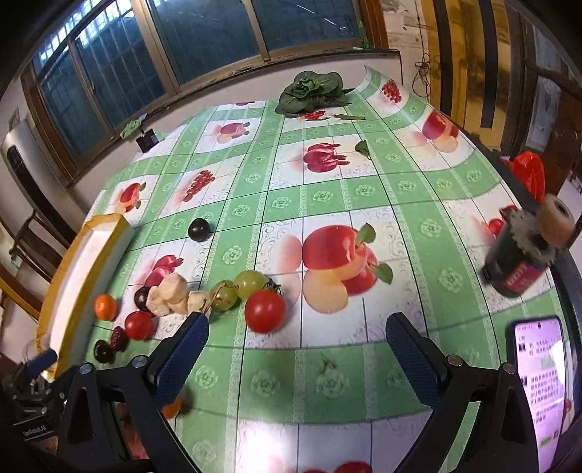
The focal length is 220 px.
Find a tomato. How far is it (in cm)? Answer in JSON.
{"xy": [265, 306], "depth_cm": 15.5}
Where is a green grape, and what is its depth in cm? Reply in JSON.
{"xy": [249, 281], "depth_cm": 17.5}
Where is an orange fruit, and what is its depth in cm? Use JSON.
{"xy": [108, 302], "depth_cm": 20.2}
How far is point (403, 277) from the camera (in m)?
0.170
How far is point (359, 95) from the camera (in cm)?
46.2
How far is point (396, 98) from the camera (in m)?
0.349
